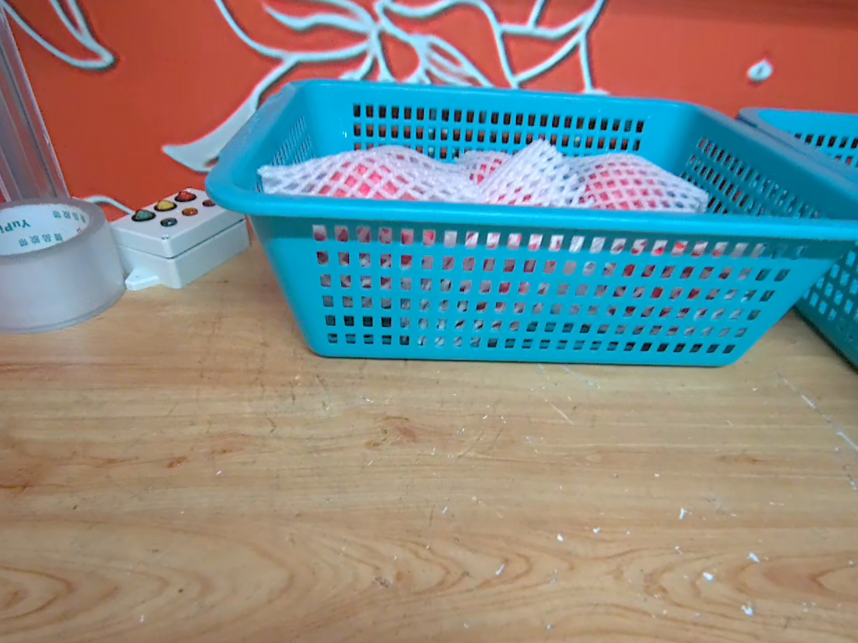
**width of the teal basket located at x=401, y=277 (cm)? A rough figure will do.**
29 centimeters

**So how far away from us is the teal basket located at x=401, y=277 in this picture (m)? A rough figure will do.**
0.27 meters

